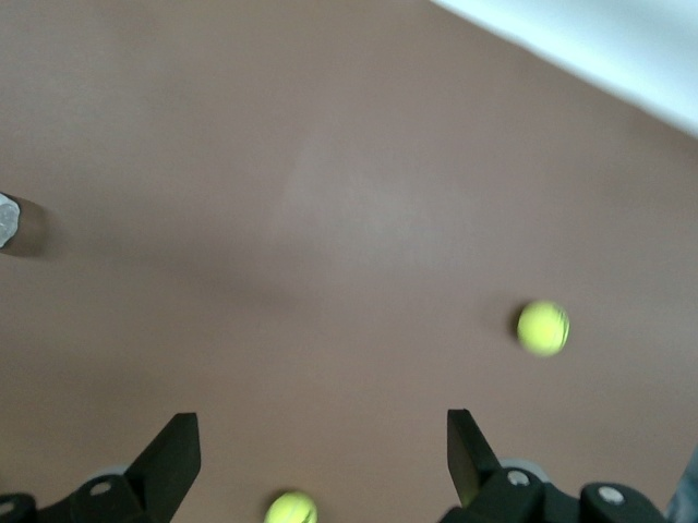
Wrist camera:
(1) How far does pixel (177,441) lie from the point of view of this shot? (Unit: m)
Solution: I'd say 0.131 meters.
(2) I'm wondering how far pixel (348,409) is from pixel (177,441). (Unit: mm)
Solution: My estimate is 517 millimeters.
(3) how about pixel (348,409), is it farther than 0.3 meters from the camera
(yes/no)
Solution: Yes.
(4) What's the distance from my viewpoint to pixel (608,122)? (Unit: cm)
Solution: 61.0 centimeters or so.
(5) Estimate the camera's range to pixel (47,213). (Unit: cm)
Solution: 55.0 centimeters, roughly.
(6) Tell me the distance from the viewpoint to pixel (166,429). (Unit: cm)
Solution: Looks like 13.3 centimeters.
